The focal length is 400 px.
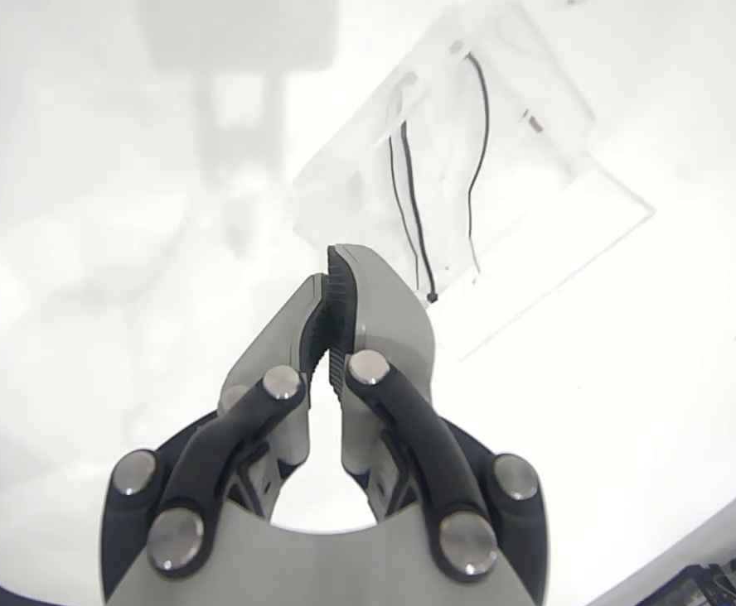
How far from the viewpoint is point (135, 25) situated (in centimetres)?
11.9

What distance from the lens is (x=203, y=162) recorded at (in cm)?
15.0

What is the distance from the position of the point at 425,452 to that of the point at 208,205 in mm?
133

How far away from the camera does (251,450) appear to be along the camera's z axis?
2.98 inches

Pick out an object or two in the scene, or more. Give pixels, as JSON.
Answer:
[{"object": "flat clear bag", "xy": [538, 184]}]

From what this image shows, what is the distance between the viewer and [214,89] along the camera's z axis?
0.446 ft

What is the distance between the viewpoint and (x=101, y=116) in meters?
0.133

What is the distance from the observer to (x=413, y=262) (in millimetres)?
193

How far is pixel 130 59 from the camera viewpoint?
124 mm

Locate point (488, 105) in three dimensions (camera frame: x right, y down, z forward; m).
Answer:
(0.050, -0.078, 0.158)

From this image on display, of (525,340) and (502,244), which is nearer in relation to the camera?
(502,244)

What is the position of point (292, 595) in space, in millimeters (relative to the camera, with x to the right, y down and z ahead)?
(-10, 40, 55)

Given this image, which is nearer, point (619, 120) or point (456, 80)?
point (456, 80)

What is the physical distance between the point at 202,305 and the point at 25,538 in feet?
0.882

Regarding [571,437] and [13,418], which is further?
[571,437]

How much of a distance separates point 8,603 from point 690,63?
812 millimetres

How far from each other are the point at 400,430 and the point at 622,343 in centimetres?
21.9

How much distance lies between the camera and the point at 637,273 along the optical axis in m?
0.219
